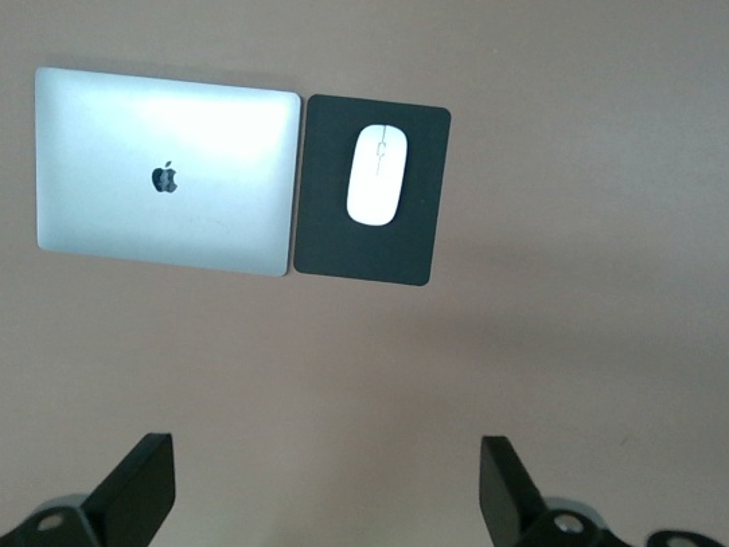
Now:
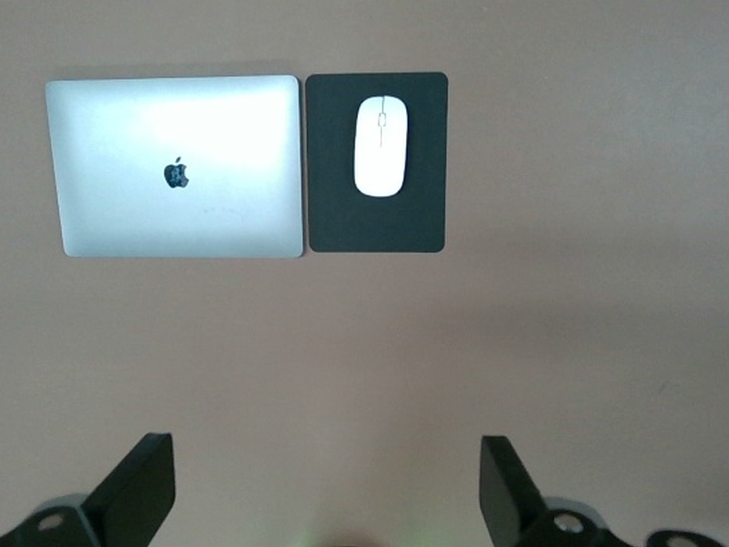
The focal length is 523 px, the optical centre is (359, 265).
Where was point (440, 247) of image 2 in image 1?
[425, 281]
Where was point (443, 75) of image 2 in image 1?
[446, 112]
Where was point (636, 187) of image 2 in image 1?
[623, 243]
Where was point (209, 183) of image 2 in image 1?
[197, 191]
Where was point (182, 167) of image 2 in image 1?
[171, 172]
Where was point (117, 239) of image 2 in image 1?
[95, 238]
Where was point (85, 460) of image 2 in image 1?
[36, 459]
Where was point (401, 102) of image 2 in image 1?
[402, 133]
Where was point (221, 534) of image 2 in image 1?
[171, 546]
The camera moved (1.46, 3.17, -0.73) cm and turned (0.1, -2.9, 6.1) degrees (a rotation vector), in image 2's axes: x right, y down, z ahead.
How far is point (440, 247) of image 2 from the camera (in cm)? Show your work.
Same point in image 1: (425, 281)
Lens distortion: small
Without the rotation = (425, 281) rotated by (-0.1, 2.9, -6.1) degrees = (453, 273)
Disparity in y = 273 - 247 = 26 px
Pixels from centre = 273 - 265 = 8 px
Depth = (focal length * move down - pixels from centre * move ahead) / disparity = (523 * 3.17 - 8 * (-0.73)) / 26 = (1657.91 - (-5.84)) / 26 = 1663.75 / 26 = 64.0 cm
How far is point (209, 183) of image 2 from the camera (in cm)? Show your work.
Same point in image 1: (197, 191)
Lens distortion: small
Without the rotation = (197, 191) rotated by (-0.1, 2.9, -6.1) degrees = (219, 209)
Disparity in y = 209 - 183 = 26 px
Pixels from centre = 209 - 265 = -56 px
Depth = (focal length * move down - pixels from centre * move ahead) / disparity = (523 * 3.17 - (-56) * (-0.73)) / 26 = (1657.91 - 40.88) / 26 = 1617.03 / 26 = 62.2 cm
